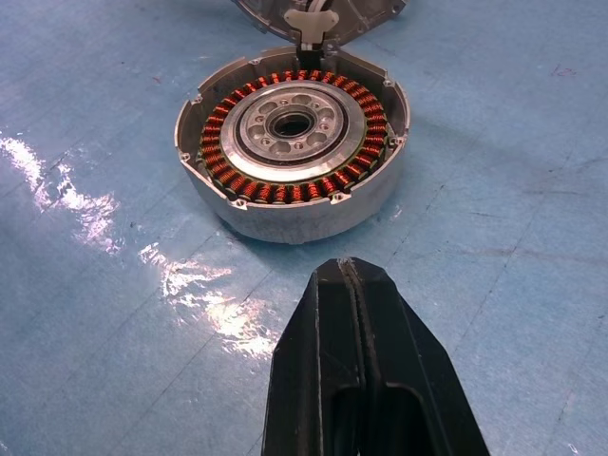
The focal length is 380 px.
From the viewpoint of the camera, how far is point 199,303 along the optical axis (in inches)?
6.15

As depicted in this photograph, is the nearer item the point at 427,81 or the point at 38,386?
the point at 38,386

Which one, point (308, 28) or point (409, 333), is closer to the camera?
point (409, 333)

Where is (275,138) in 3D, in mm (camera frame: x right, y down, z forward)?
(-9, -38, 159)

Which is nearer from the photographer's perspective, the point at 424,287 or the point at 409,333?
the point at 409,333

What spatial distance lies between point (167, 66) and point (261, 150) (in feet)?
0.43

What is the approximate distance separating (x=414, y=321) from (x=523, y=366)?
0.290ft

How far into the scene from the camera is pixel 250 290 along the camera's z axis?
0.516ft

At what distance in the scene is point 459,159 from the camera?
0.592ft

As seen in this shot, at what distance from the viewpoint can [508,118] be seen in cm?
19.0

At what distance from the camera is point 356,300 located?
77mm

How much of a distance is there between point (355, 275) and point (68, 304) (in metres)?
0.14

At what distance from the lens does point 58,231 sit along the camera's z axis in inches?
7.19

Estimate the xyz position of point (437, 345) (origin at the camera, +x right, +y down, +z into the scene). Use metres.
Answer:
(0.025, 0.021, 0.068)

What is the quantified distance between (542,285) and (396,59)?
0.15 m

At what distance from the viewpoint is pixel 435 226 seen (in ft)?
0.54

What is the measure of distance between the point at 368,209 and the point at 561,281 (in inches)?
3.17

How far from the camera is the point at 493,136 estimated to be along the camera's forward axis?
0.18 m

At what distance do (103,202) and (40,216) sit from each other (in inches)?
1.28

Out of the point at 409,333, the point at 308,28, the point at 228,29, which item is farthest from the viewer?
the point at 228,29

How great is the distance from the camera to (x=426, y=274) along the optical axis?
153 millimetres

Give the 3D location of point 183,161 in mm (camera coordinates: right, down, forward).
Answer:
(-46, -27, 152)

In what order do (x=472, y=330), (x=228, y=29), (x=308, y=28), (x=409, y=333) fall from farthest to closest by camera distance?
(x=228, y=29), (x=308, y=28), (x=472, y=330), (x=409, y=333)
